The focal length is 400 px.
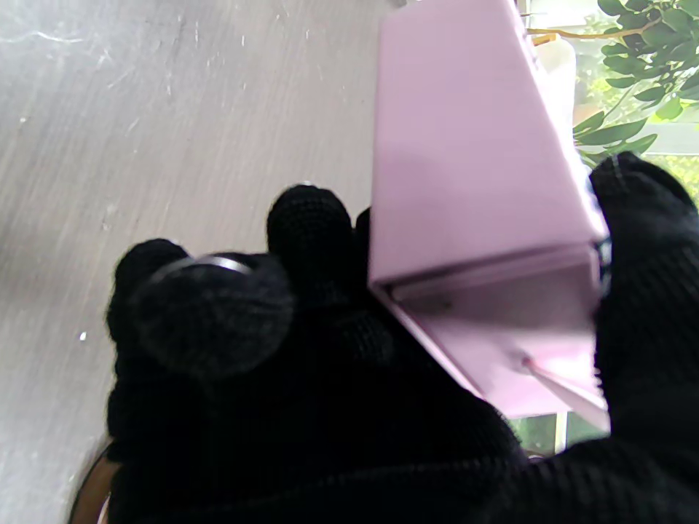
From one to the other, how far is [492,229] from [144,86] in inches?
7.47

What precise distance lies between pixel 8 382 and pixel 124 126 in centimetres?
11.3

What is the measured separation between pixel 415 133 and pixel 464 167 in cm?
1.5

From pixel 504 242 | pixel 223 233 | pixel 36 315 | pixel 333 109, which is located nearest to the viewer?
pixel 504 242

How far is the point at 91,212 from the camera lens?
0.172 metres

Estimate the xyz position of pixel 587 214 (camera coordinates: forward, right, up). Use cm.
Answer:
(6.2, 3.8, 0.8)

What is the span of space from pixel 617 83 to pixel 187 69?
69.9 centimetres

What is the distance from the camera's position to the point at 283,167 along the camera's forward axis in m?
0.293

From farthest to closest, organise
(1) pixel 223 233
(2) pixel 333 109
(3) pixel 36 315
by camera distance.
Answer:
(2) pixel 333 109 > (1) pixel 223 233 > (3) pixel 36 315

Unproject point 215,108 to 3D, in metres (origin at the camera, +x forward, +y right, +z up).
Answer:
(0.230, -0.077, 0.089)

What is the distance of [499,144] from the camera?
0.240 ft

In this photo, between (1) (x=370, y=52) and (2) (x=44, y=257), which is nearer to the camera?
(2) (x=44, y=257)

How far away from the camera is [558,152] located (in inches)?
2.70

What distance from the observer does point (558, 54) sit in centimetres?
63.8

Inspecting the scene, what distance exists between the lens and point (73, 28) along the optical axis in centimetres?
16.0

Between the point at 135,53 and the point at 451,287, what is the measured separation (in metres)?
0.194

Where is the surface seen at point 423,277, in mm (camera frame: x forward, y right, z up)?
(67, 13, -3)

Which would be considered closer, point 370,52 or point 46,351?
point 46,351

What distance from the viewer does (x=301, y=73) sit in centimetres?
30.6

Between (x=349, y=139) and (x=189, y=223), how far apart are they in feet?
0.688

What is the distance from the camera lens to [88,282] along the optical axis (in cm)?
17.3

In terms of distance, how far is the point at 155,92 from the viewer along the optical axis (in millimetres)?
195
